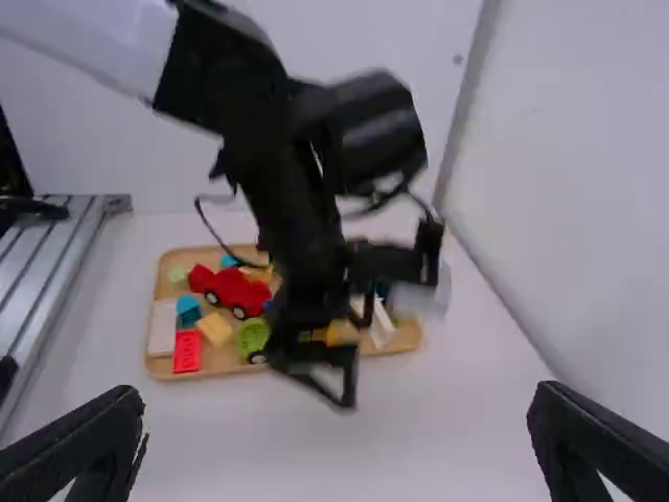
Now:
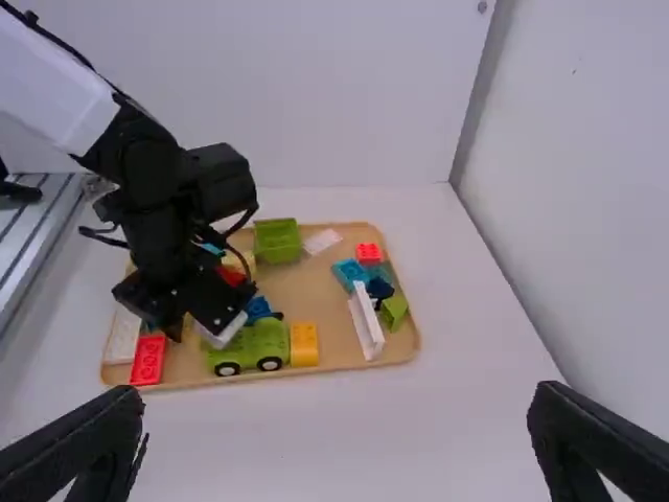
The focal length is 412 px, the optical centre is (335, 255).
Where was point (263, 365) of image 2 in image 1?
hidden
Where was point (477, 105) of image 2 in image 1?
[455, 137]
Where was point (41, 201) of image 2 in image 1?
[69, 218]
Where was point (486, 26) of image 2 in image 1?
[462, 73]
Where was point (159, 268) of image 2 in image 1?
moved
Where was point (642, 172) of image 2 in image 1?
[594, 183]
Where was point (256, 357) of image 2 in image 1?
hidden
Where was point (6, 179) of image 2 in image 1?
[33, 198]
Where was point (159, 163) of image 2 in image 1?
moved
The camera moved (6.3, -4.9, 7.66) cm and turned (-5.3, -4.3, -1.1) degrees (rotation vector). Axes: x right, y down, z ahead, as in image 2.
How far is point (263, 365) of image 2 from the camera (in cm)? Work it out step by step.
In image 1: hidden, so can't triangulate
Estimated depth ≈ 46.8 cm
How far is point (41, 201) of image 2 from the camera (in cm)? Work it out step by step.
In image 1: (69, 218)
Lens distortion: small
With the camera's turn undone = (69, 218) rotated by (5.3, 4.3, 1.1) degrees = (109, 177)
Parallax in x = 109 - 41 = 68 px
Pixels from centre = 109 - 335 = -226 px
Depth = (focal length × move right - pixels from centre × move ahead) / parallax = (412 × 6.3 - (-226) × 7.66) / 68 = (2595.6 - (-1731.16)) / 68 = 4326.76 / 68 = 63.6 cm
